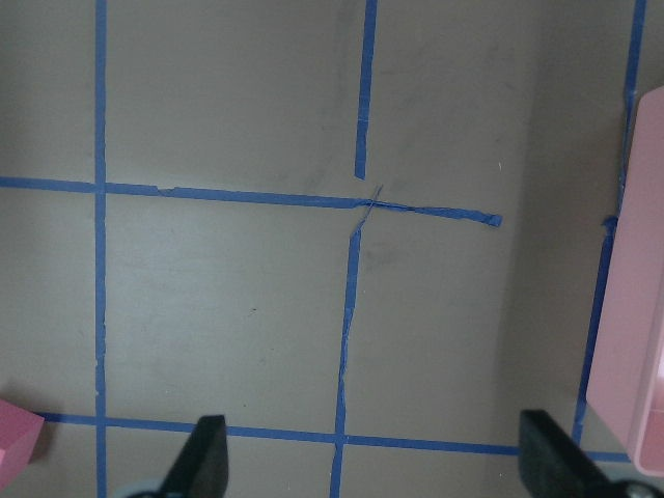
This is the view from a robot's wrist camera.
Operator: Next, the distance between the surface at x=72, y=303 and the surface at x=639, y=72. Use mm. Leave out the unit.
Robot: 568
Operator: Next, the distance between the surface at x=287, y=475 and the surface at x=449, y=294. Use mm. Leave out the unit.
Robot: 248
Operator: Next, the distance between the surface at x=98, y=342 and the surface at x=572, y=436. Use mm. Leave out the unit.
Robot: 480
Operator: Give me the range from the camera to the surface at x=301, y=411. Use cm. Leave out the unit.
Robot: 48
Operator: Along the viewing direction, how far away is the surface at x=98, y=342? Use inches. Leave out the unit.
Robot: 19
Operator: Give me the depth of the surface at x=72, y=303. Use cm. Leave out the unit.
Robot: 47
